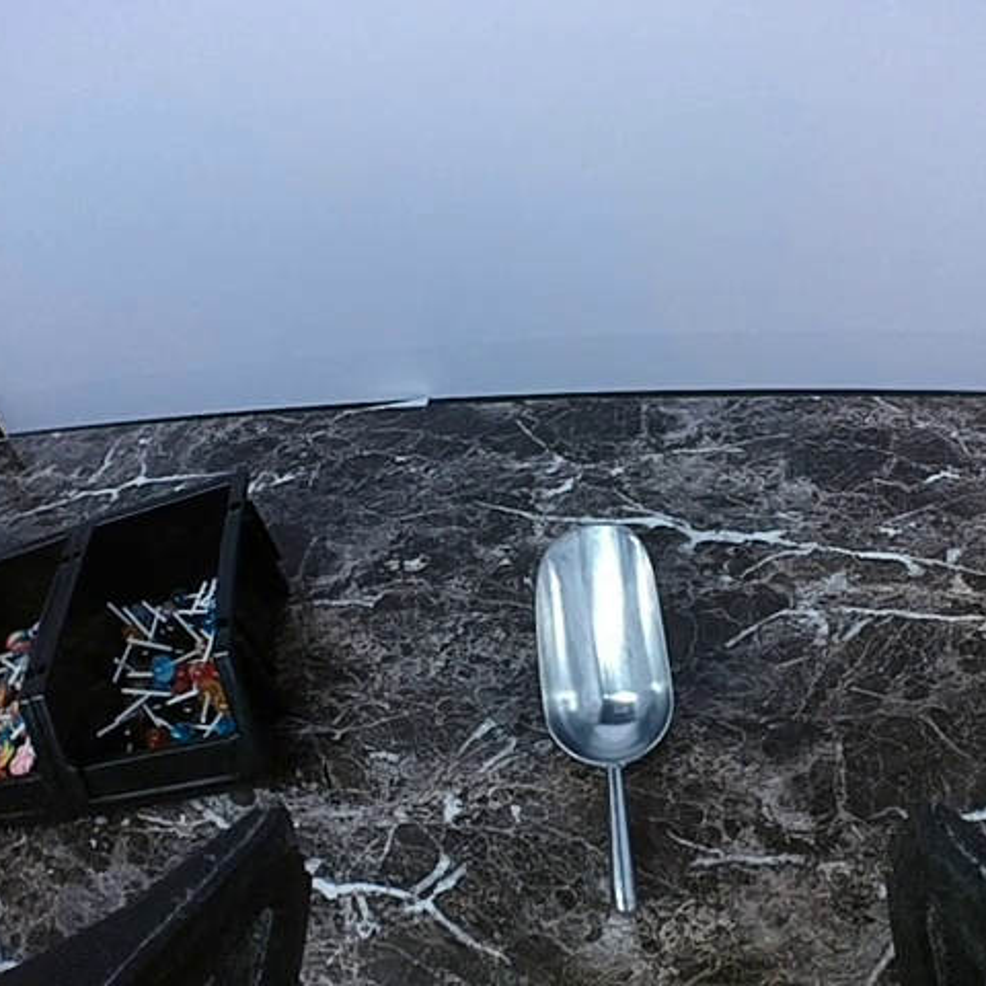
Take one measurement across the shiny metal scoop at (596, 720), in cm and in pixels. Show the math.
Physical size ≈ 5.2 cm
Opposite edges: (550, 726), (670, 711)
Size in pixels = √((670 - 550)² + (726 - 711)²) = 121 px
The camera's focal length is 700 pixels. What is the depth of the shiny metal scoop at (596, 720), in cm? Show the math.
Depth = focal length × physical size / size in pixels = 700 × 5.2 / 121 = 30.1 cm
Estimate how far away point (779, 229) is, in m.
0.461
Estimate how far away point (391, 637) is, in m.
0.380
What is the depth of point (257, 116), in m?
0.431
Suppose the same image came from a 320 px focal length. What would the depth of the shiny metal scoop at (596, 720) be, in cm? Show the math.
Depth = focal length × physical size / size in pixels = 320 × 5.2 / 121 = 13.8 cm
